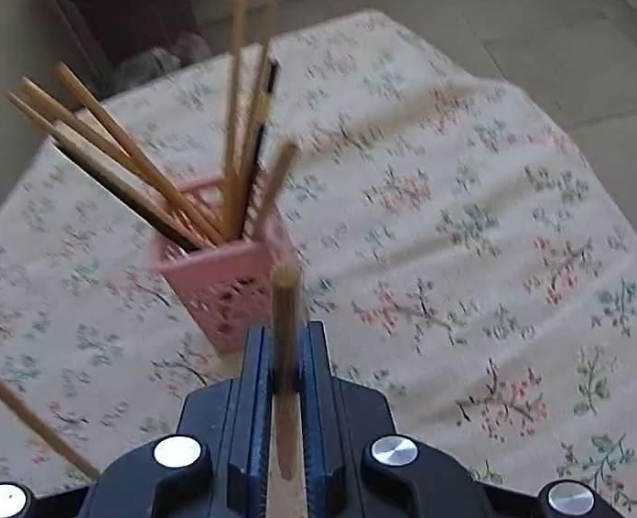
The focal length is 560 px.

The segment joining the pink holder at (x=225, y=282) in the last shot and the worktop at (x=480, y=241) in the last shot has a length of 0.190 meters.
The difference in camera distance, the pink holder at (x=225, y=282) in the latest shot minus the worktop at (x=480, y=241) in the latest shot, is -0.065 meters.
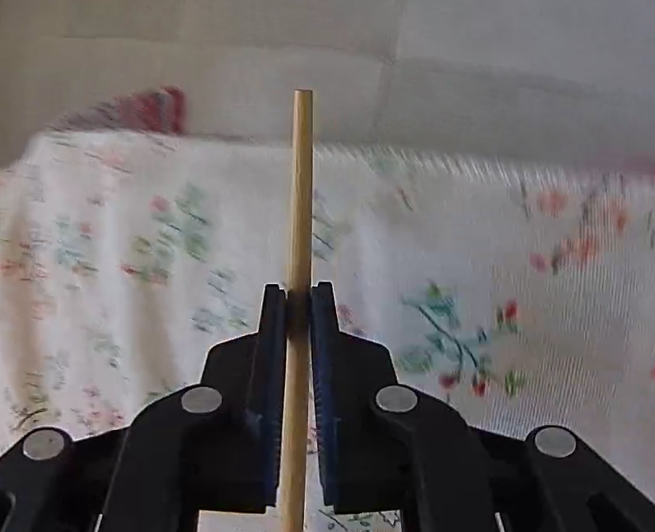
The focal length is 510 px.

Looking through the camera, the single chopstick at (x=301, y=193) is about 0.124 meters away.
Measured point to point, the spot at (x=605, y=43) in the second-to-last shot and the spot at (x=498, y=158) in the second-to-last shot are 0.714 meters apart.
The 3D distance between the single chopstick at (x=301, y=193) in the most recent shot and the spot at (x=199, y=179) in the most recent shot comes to 0.080 meters.
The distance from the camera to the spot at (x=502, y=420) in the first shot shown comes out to 0.322 meters.
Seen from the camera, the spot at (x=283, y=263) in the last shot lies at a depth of 0.172 meters.
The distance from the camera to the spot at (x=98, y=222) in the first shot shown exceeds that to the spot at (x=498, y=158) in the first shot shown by 0.070 meters.
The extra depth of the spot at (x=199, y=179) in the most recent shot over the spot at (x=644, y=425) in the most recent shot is 0.073 meters.
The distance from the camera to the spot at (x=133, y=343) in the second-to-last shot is 0.424 meters.
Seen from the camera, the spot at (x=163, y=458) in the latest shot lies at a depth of 0.067 meters.
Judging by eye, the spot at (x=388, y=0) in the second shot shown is 0.414 meters from the camera.
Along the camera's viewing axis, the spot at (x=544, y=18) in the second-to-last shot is 1.035 meters out.
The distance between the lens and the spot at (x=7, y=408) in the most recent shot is 0.302 meters.
